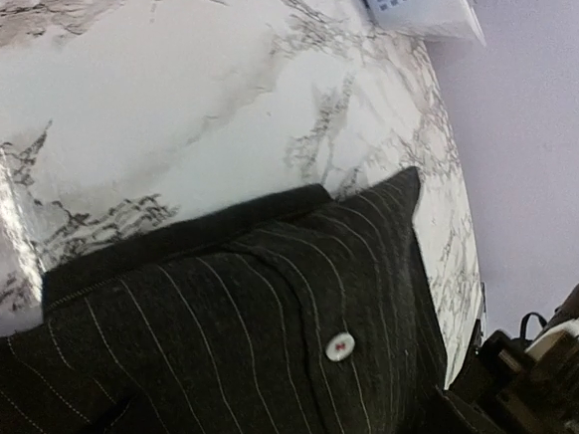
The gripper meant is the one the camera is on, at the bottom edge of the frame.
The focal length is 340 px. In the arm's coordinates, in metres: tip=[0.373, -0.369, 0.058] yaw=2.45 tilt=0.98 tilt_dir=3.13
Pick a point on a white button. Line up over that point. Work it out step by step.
White button: pixel (340, 347)
Going straight down, the gripper lands at: (251, 404)
Gap right in the image ~ 0.038 m
Gap up in the image ~ 0.016 m
Image right, in the arm's axes = (cos(yaw), sin(yaw)) = (cos(2.45), sin(2.45)) = (-0.770, 0.638)
Image up, in the arm's axes = (-sin(yaw), cos(yaw)) = (-0.638, -0.770)
Move = gap right * image right + gap up * image up = 0.038 * (-0.770, 0.638) + 0.016 * (-0.638, -0.770) = (-0.039, 0.012) m
Goal = tip + move = (0.373, -0.369) + (-0.039, 0.012) = (0.334, -0.357) m
Length of the move = sqrt((-0.039)**2 + 0.012**2) = 0.041 m
Lined up before the move (within 0.02 m)? 0.041 >= 0.02, so no
